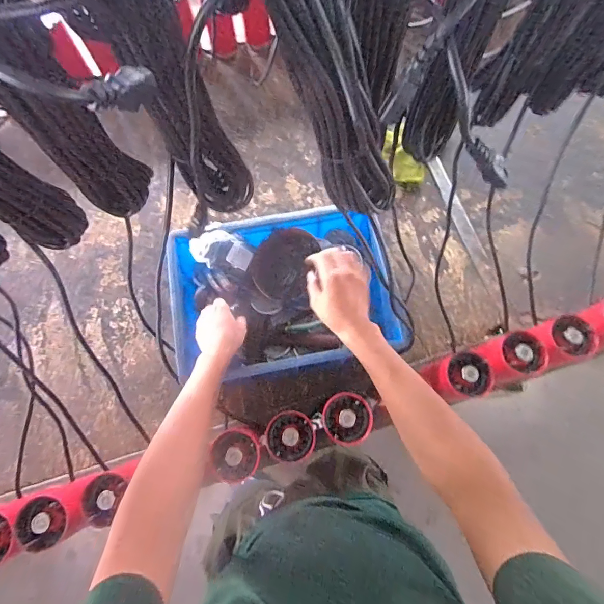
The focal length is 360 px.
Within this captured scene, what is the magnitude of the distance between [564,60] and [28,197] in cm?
64.9

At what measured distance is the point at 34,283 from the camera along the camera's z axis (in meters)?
0.830

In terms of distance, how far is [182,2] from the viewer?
883mm

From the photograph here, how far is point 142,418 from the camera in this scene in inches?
28.99

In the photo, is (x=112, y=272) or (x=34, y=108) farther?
(x=112, y=272)

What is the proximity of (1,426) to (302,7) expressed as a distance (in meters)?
0.900

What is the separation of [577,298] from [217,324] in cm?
77.5

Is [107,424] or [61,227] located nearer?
[61,227]

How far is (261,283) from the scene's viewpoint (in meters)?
0.732

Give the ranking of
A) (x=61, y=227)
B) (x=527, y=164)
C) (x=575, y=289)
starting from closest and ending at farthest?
1. (x=61, y=227)
2. (x=575, y=289)
3. (x=527, y=164)

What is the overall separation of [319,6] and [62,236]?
0.381m

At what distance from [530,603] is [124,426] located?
70.5 cm

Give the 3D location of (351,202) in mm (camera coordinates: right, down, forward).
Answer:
(60, -122, 444)

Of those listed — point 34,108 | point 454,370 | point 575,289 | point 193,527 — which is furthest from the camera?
point 193,527

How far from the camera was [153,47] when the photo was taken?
27.4 centimetres

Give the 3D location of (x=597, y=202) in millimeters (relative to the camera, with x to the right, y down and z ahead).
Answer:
(713, -240, 875)

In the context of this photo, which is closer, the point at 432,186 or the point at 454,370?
the point at 454,370

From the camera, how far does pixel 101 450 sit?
715mm

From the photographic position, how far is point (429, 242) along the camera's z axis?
852 mm

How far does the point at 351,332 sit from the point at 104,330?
1.866 feet

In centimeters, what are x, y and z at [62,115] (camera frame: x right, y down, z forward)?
(-20.8, -16.2, 31.6)

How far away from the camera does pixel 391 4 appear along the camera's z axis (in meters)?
0.290

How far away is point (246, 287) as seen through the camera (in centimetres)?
73.5
